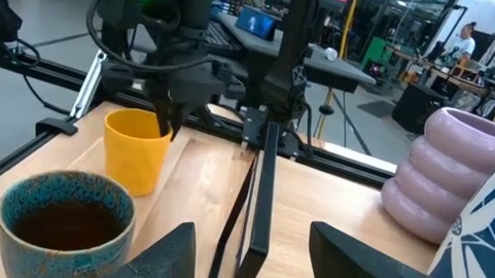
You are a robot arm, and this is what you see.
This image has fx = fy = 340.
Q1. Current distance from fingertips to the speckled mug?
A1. Estimated at 185 millimetres.

